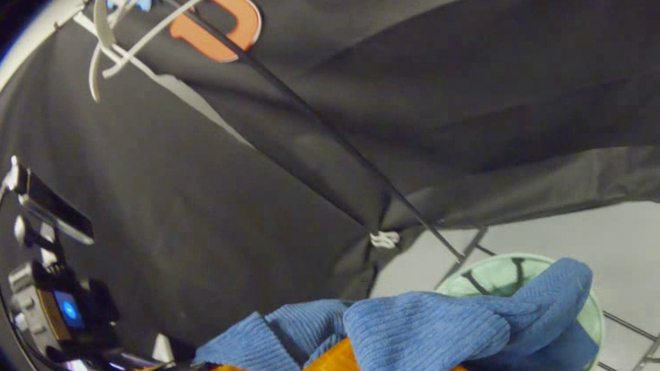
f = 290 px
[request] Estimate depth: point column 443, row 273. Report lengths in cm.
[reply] 93.7
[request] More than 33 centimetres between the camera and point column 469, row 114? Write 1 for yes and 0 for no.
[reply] 1
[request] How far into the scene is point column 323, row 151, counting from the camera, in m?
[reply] 0.825
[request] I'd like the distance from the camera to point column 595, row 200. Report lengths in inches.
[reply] 22.2
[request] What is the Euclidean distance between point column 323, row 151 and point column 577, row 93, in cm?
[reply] 70.1
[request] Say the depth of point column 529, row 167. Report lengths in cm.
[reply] 67.9
